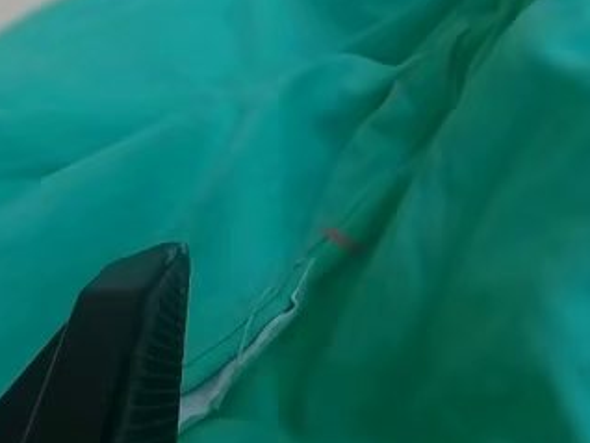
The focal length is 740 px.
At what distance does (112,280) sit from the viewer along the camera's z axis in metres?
0.083

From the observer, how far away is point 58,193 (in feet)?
0.499

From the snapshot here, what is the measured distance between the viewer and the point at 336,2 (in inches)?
7.60

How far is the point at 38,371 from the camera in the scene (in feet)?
0.236

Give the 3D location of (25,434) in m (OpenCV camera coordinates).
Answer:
(-0.024, 0.019, 0.065)

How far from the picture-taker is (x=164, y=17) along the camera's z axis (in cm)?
19.0

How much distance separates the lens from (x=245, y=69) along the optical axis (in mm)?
180

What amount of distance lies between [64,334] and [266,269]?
0.064 metres

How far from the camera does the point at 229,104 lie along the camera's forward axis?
164 millimetres

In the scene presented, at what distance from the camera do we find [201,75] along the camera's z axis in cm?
17.7

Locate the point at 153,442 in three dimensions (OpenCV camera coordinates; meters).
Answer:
(-0.015, 0.024, 0.079)

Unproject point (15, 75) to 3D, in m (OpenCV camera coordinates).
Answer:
(-0.069, -0.036, 0.177)

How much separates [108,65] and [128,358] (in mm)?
123

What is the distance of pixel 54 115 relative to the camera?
169 mm
